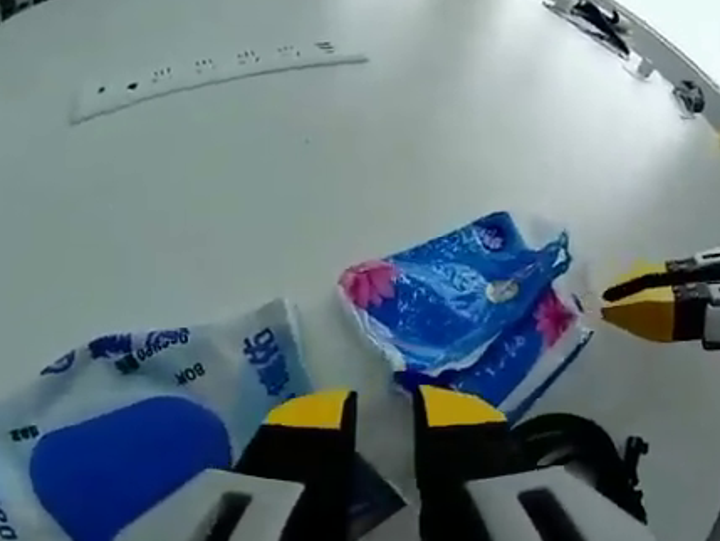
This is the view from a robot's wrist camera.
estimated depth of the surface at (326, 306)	17.6 centimetres.
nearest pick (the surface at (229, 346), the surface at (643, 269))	The surface at (229, 346).
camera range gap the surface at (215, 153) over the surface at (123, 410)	9.2 centimetres.
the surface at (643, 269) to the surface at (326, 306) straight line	20.1 centimetres.
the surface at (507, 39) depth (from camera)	45.8 centimetres.
